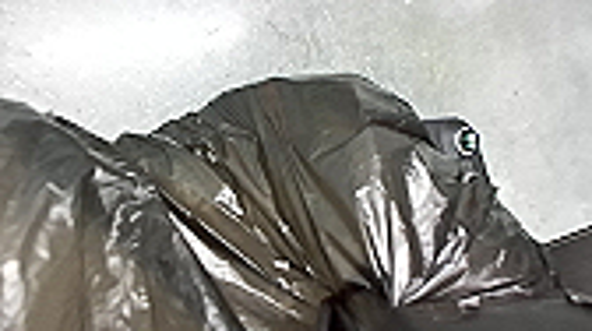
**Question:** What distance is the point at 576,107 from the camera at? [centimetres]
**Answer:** About 144.9 centimetres.

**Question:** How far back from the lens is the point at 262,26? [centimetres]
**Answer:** About 79.6 centimetres.

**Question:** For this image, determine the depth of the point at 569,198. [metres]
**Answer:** About 1.359 metres.

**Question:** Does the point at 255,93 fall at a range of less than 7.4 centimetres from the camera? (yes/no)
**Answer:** No.

